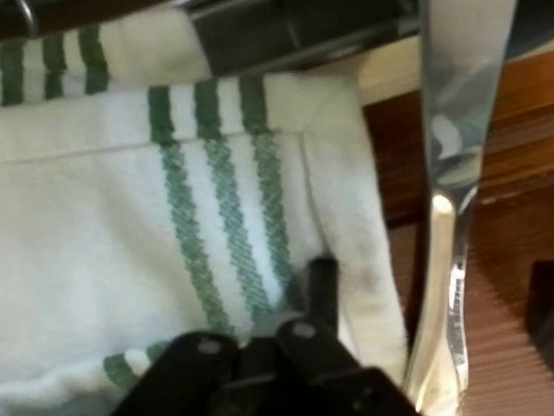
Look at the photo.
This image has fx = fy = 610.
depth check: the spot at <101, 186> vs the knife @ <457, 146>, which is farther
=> The spot at <101, 186>, by depth.
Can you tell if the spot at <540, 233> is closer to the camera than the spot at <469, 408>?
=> yes
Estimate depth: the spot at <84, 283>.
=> 16.4 cm.
